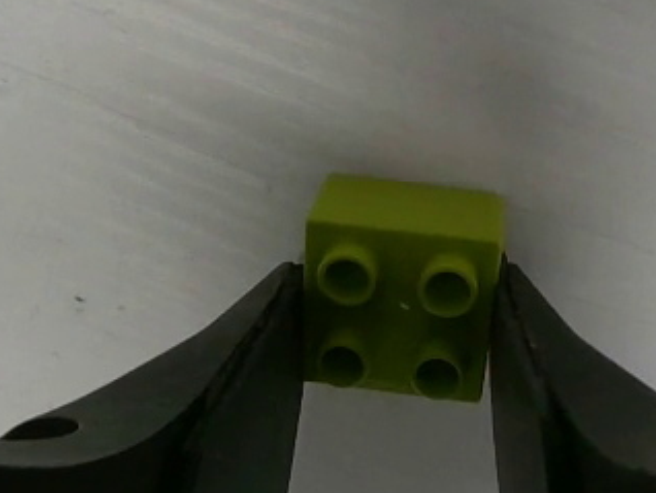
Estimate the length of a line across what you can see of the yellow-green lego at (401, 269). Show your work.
True size ≈ 3.7 cm
Endpoints: (386, 391), (412, 182)
Size in pixels = √((412 − 386)² + (391 − 182)²) = 211 px
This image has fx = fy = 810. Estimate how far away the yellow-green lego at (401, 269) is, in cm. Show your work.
Depth = focal length × true size / size in pixels = 810 × 3.7 / 211 = 14.2 cm
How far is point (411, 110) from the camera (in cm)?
14.0
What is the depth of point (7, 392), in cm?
16.5
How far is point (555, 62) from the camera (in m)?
0.135
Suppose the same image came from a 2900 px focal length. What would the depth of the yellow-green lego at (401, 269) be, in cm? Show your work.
Depth = focal length × true size / size in pixels = 2900 × 3.7 / 211 = 50.9 cm
